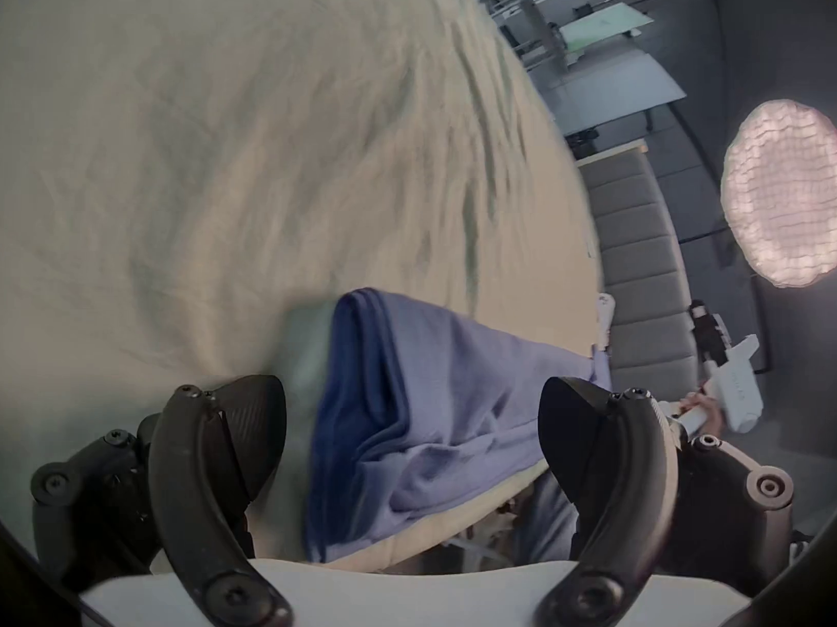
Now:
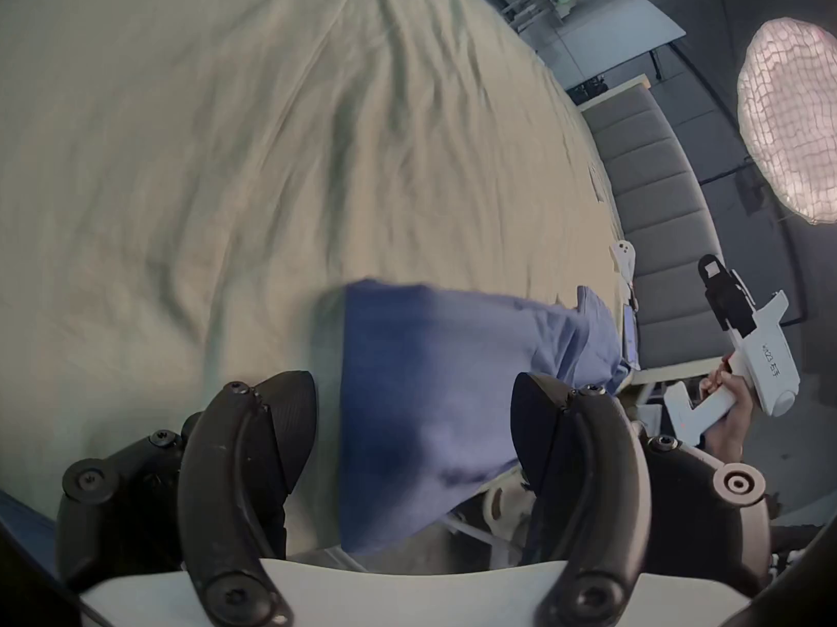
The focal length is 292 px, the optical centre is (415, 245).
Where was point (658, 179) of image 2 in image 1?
[641, 239]
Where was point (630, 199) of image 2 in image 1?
[615, 256]
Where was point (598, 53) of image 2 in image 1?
[598, 105]
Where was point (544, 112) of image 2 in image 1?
[557, 182]
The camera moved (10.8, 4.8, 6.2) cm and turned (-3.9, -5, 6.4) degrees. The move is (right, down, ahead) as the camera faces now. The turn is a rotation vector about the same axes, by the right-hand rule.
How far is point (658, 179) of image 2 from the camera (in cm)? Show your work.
In image 1: (641, 239)
Lens distortion: too large to triangulate
Depth by eye: about 80.4 cm
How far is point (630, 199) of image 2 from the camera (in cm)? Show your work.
In image 1: (615, 256)
Lens distortion: too large to triangulate
Depth by eye: about 87.8 cm
